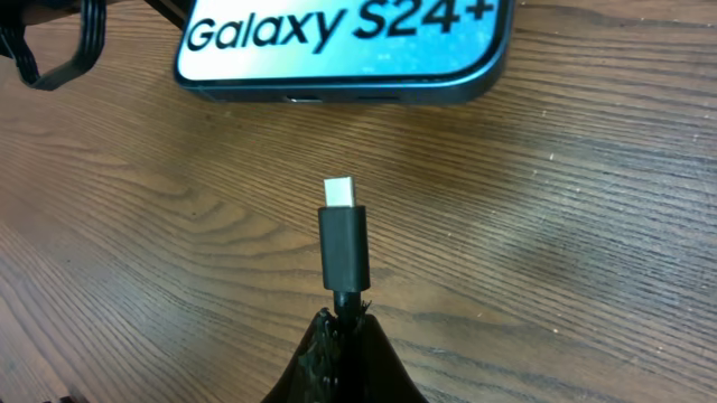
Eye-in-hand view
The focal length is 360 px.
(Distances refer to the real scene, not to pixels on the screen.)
Measure the spot at (117, 73) to the spot at (157, 99), straight line. Round it. About 9 cm.
Is the spot at (157, 99) more than 20 cm from where the picture was taken? Write 1 for yes and 0 for no. 1
What is the true 3D distance from the spot at (245, 385) to the spot at (373, 335)? Round it. The distance is about 19 cm.
The spot at (117, 73) further away than the spot at (245, 385)? Write 1 for yes and 0 for no. 1
How much distance separates the camera from the spot at (373, 335)? Round it. 8 cm or so.
How long would a straight line from the spot at (514, 362) to the spot at (253, 43) be? Round it. I'd say 17 cm.
